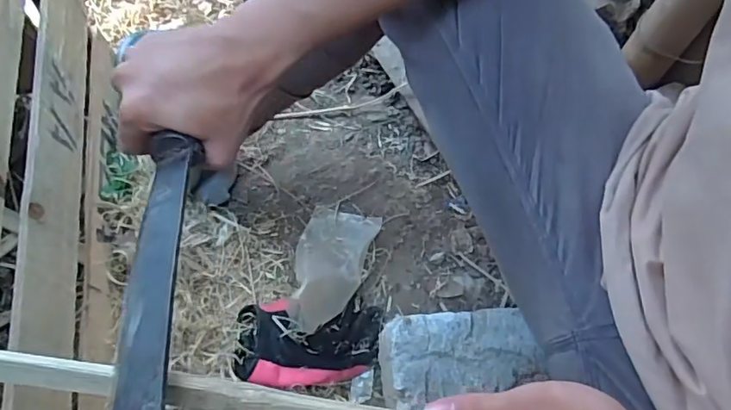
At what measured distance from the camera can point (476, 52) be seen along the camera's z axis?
0.41 metres

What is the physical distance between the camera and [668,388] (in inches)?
13.20

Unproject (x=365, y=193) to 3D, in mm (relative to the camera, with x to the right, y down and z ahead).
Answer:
(1, -16, 716)

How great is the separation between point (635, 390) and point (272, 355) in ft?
1.17

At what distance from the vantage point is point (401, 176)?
28.61 inches

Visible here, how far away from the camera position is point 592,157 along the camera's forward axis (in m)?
0.41

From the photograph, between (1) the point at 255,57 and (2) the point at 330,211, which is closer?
(1) the point at 255,57

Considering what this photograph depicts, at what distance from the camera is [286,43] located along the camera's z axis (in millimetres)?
359

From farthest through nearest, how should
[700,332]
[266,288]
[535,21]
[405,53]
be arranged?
[266,288], [405,53], [535,21], [700,332]

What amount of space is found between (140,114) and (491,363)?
1.253 feet

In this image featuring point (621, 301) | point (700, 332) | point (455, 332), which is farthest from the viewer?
point (455, 332)

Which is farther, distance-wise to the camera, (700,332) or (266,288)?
(266,288)

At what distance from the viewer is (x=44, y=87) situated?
21.40 inches

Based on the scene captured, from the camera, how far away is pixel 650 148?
38.4 cm

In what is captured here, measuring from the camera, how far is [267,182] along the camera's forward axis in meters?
0.72

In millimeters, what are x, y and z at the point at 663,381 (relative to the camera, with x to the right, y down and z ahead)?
(190, 113, 337)

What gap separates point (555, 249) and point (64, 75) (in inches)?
21.32

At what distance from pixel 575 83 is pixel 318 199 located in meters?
0.38

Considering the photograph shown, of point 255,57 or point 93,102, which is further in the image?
point 93,102

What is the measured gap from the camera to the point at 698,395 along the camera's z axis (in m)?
0.31

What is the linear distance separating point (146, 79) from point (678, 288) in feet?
1.15

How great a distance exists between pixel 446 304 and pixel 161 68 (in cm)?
42.7

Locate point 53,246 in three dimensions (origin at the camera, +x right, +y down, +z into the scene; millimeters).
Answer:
(-295, 39, 499)
